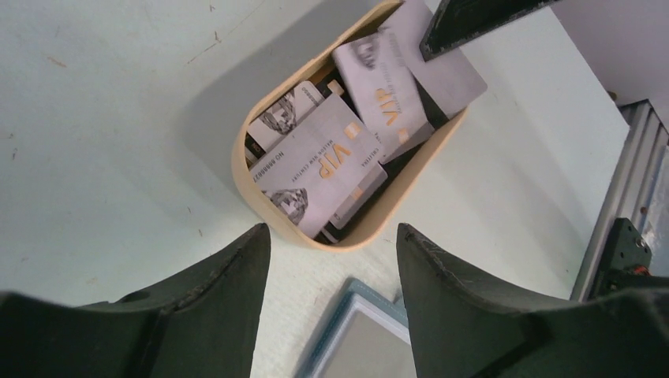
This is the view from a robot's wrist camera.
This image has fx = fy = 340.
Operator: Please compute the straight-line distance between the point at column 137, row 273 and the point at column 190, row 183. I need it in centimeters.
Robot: About 5.7 centimeters apart.
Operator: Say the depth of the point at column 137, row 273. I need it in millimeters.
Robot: The point at column 137, row 273 sits about 182 millimeters away.
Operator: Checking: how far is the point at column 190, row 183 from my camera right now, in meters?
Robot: 0.200 meters.
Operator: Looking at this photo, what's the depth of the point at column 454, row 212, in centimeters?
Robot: Maybe 29.1 centimeters.
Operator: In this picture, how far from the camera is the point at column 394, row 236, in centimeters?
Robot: I'd say 25.9 centimeters.
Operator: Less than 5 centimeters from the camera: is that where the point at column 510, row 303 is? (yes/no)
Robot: No
